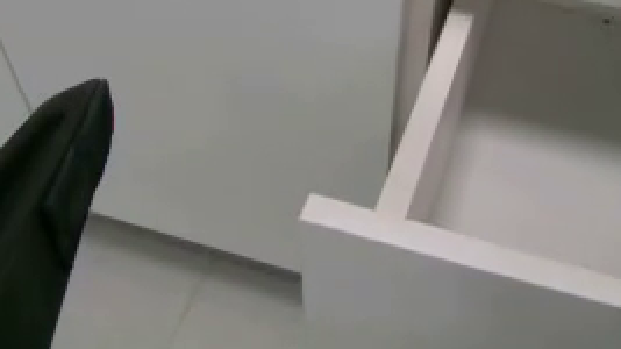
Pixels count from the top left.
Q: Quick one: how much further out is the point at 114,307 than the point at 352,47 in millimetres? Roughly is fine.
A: 354mm
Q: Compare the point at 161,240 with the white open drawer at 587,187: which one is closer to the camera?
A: The white open drawer at 587,187
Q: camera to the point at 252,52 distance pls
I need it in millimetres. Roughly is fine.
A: 622mm
